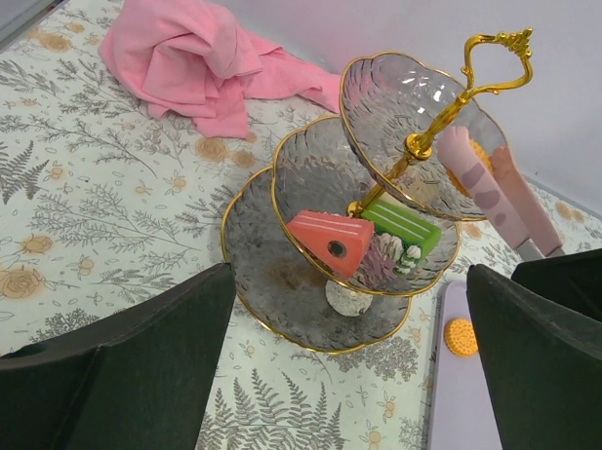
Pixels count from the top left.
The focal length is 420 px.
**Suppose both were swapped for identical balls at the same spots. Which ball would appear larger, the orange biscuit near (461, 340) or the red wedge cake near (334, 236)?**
the red wedge cake

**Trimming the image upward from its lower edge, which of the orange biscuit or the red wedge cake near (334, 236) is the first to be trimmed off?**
the orange biscuit

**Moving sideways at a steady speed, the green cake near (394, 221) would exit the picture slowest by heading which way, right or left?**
left

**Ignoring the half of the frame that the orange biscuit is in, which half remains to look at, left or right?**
left

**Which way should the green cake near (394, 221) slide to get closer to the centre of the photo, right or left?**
left

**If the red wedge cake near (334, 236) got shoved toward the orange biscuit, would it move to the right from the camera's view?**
yes

